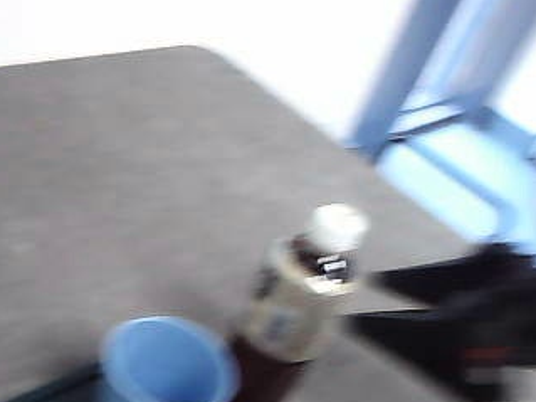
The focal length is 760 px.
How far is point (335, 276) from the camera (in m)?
0.530
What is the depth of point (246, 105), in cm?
110.5
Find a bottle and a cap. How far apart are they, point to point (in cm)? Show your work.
Bottle: at (306, 285), depth ≈ 52.5 cm
Cap: at (340, 226), depth ≈ 51.5 cm
Offset in the image plane ≈ 4.5 cm
Depth offset = 52.5 - 51.5 = 1.0 cm
Distance = √(offset in the image plane² + depth offset²) = √(4.5² + 1.0²) = 4.6 cm
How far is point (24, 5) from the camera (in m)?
0.915
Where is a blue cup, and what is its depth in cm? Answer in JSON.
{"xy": [167, 369], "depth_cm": 55.4}
